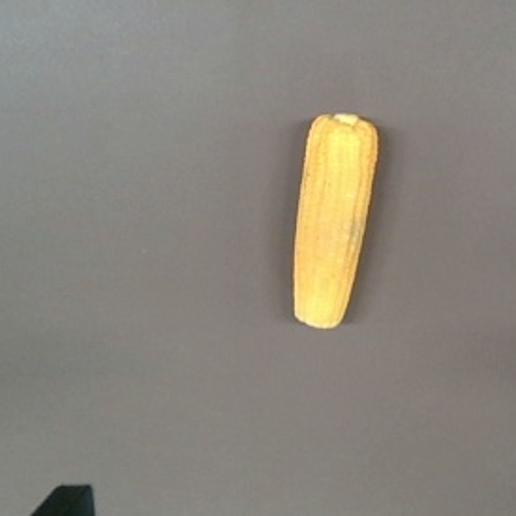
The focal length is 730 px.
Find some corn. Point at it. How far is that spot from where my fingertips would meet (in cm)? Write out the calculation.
Where the fingertips would meet: at (315, 507), depth ≈ 16.4 cm
Corn: at (344, 141), depth ≈ 49.3 cm
Ahead = object depth - fingertip depth = 49.3 - 16.4 = 32.9 cm
Right of the fingertips ≈ -0.2 cm
Down from the fingertips ≈ -12.9 cm
Distance = √(ahead² + right² + down²) = √(32.9² + (-0.2)² + (-12.9)²) = 35.3 cm
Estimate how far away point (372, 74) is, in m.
0.527
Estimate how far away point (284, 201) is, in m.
0.549
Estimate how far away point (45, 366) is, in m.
0.580
